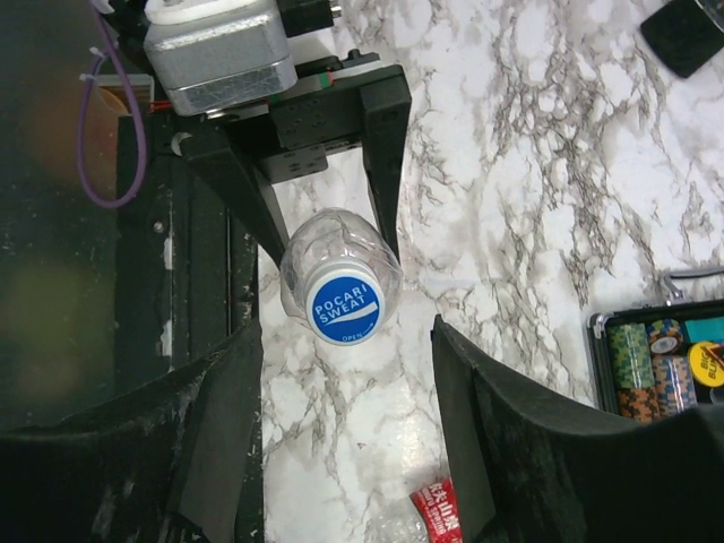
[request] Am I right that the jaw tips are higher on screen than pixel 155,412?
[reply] yes
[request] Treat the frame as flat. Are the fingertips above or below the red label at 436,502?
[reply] above
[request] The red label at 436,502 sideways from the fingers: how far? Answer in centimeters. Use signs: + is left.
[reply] -7.7
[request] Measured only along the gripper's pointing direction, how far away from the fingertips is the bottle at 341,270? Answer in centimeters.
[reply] 2.1
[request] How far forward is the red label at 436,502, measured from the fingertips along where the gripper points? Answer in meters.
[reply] 0.027
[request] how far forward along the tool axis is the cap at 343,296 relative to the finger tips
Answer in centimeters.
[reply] 1.5
